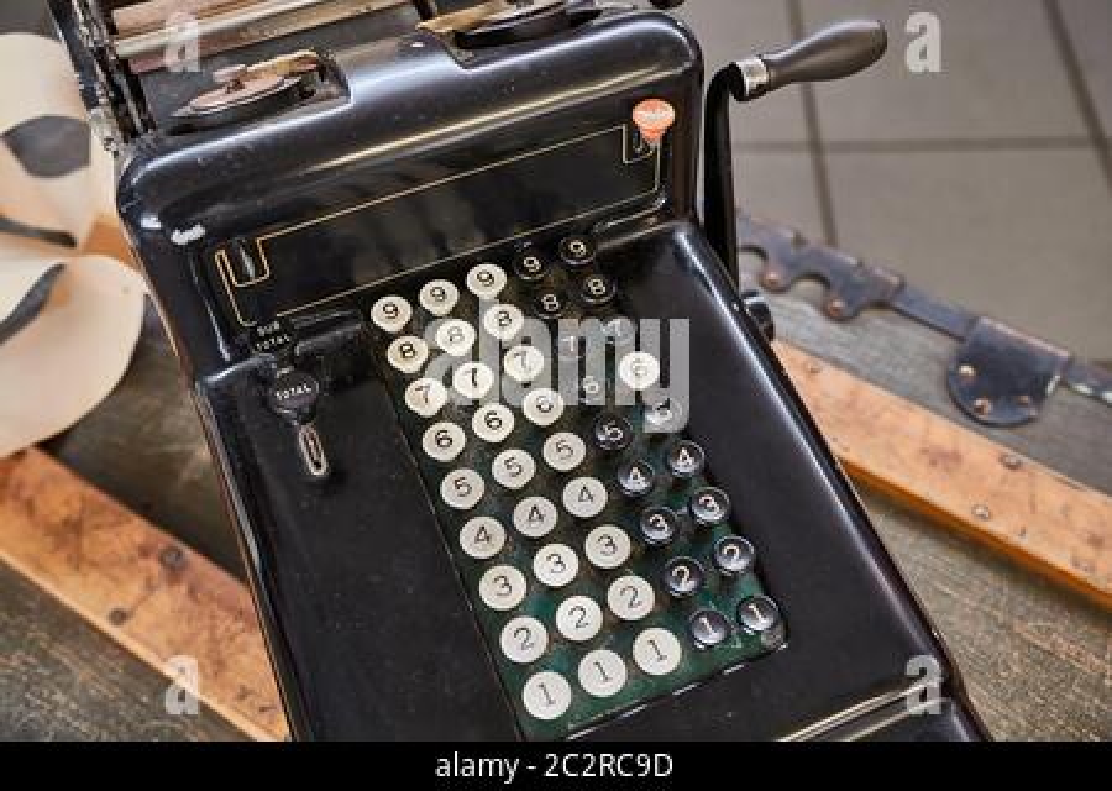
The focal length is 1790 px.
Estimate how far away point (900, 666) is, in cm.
66.8
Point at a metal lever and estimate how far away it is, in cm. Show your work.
Location: (762, 82)
Opposite edges: (703, 208), (853, 21)
Span in the image = sqrt((853 - 703)^2 + (208 - 21)^2) = 240 px
Actual span: about 10.0 cm
Distance from the camera = focal length * actual span / span in the image = 1790 * 10.0 / 240 = 74.6 cm
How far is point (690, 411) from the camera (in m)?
0.71
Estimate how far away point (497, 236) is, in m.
0.73
